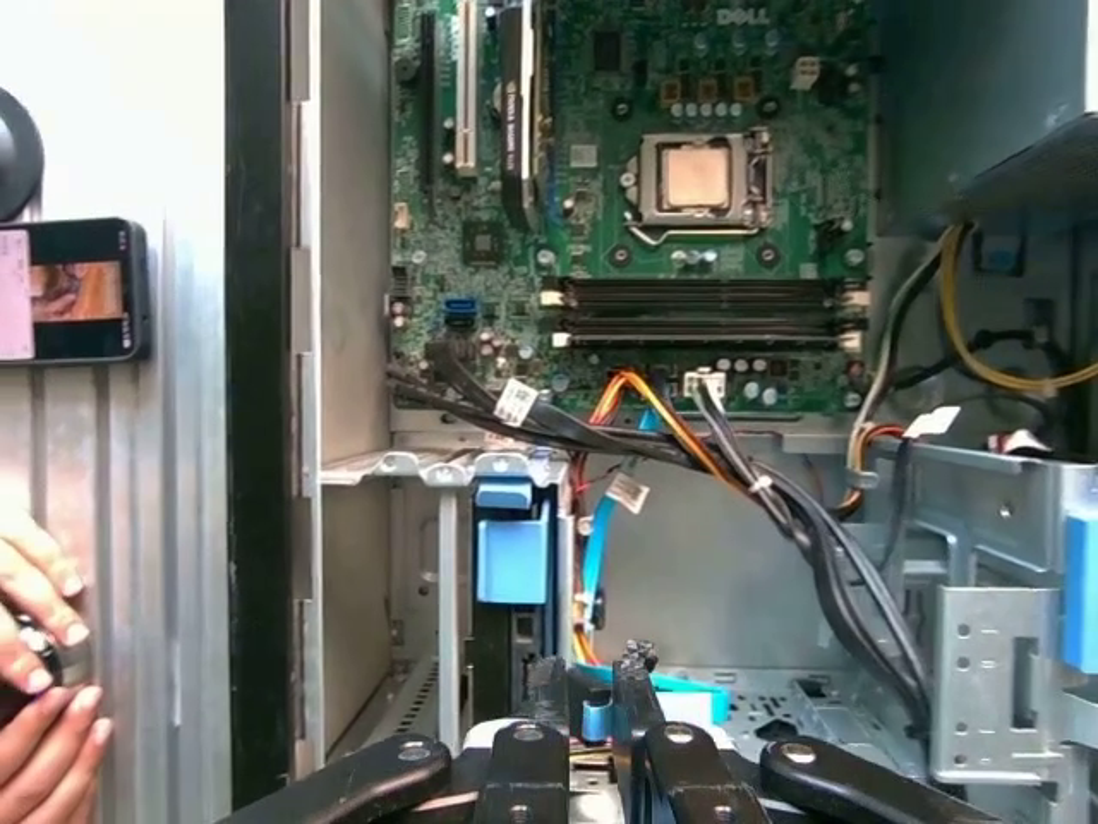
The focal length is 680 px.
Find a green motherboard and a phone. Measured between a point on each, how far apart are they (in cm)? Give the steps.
Green motherboard: pixel (630, 187), depth ≈ 34.5 cm
Phone: pixel (74, 275), depth ≈ 37.1 cm
Offset across the image ≈ 30.6 cm
Depth offset = 37.1 − 34.5 = 2.6 cm
Distance = √(offset across the image² + depth offset²) = √(30.6² + 2.6²) = 30.7 cm
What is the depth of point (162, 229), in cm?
37.8
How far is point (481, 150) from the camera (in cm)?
34.9
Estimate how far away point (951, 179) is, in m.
0.278
